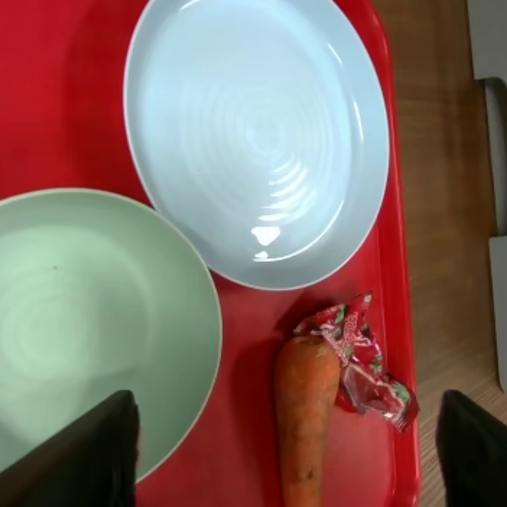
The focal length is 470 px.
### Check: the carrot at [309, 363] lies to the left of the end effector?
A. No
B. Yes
A

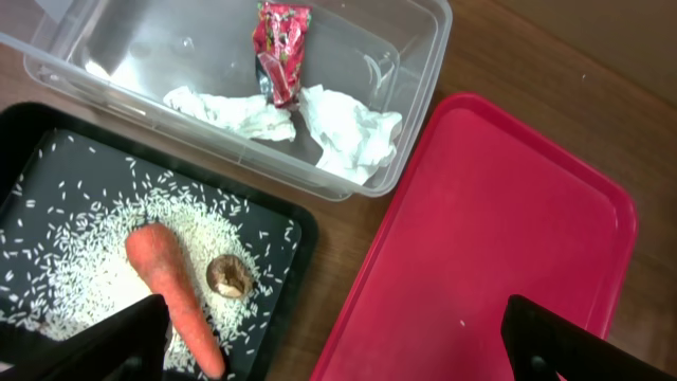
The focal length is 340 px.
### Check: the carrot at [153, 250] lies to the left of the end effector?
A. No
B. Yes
B

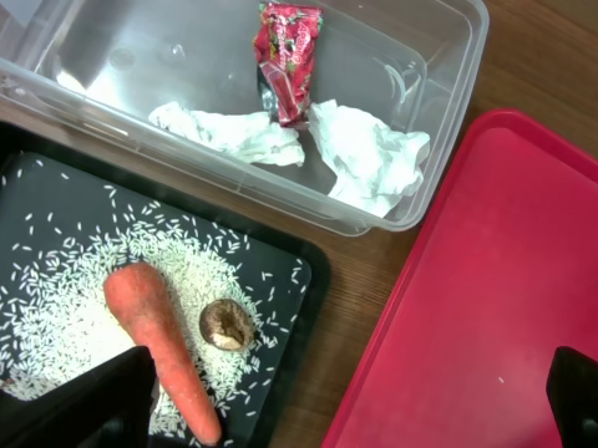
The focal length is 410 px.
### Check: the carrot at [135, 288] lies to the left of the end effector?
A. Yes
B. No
A

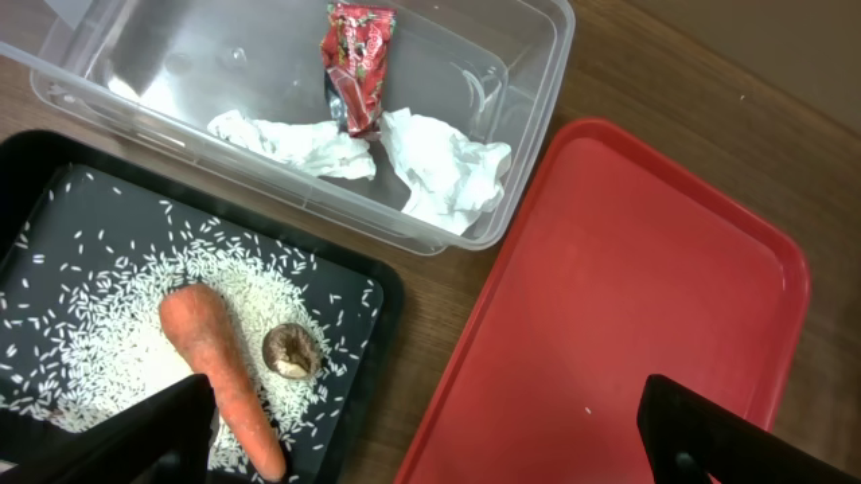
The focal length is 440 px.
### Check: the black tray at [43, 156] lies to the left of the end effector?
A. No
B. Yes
B

